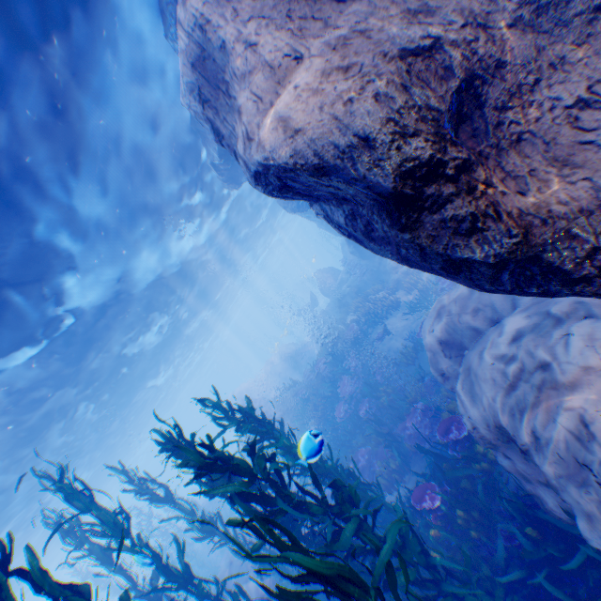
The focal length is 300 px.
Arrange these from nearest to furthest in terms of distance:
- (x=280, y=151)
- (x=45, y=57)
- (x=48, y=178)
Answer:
1. (x=280, y=151)
2. (x=45, y=57)
3. (x=48, y=178)

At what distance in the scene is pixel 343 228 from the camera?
4699 mm

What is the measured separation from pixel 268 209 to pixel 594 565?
101ft

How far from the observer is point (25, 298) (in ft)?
29.3

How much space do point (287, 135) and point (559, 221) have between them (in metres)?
2.44

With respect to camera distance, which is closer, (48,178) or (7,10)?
(7,10)

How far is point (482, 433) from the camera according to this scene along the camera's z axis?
455cm

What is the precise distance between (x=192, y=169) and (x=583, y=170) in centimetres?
1363

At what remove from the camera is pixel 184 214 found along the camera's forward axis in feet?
49.1

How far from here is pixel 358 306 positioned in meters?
20.7

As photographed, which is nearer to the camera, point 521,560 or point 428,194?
point 428,194

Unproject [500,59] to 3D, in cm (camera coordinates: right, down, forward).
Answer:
(187, -225, 281)

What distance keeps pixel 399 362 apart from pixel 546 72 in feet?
41.8

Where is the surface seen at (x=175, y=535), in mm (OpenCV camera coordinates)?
(-2664, 5000, 6387)

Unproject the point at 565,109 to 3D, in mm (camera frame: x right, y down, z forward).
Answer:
(2450, -1765, 2775)

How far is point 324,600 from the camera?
26.3 ft

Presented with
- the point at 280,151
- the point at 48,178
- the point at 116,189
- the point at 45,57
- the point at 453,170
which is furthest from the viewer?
the point at 116,189

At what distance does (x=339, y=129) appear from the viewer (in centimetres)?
254

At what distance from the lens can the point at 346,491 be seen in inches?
182

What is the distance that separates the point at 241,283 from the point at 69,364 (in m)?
30.3

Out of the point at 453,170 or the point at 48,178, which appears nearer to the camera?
the point at 453,170

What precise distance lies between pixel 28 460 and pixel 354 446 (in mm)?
16392

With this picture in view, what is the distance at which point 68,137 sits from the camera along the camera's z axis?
7.24 meters
